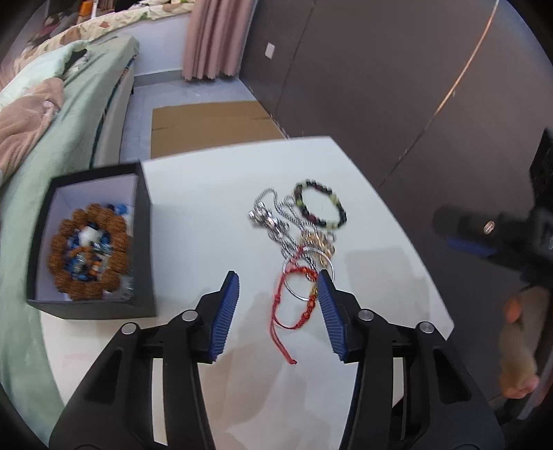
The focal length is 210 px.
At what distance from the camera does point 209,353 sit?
0.060 metres

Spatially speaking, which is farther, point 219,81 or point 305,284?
point 219,81

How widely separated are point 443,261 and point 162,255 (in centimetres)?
69.0

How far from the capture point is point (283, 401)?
0.128 m

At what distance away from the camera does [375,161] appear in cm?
65.2

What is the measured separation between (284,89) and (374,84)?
58.2 cm

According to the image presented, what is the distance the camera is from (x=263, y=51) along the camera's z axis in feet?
3.428

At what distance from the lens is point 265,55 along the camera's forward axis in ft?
3.419

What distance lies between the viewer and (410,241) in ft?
1.943

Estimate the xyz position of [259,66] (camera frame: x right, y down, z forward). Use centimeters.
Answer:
(-11.4, -103.2, 113.1)

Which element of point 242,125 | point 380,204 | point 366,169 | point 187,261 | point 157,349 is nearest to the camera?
point 157,349

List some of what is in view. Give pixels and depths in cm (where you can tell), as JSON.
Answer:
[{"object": "white table", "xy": [207, 207], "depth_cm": 21.0}, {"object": "red cord bracelet", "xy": [297, 305]}, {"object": "thin silver bangle", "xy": [307, 277]}, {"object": "gold pendant", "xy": [318, 242], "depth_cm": 22.1}, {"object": "silver chain", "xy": [276, 221]}, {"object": "black box", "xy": [145, 225], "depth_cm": 15.6}]

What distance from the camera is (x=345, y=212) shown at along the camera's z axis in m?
0.249

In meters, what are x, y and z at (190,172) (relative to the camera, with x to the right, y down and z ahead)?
(-0.100, -0.058, 0.229)

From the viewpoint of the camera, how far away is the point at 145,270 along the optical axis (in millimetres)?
138

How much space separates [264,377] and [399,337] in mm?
124

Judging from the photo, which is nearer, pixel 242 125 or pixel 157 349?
pixel 157 349

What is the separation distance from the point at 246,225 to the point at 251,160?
9.7 cm
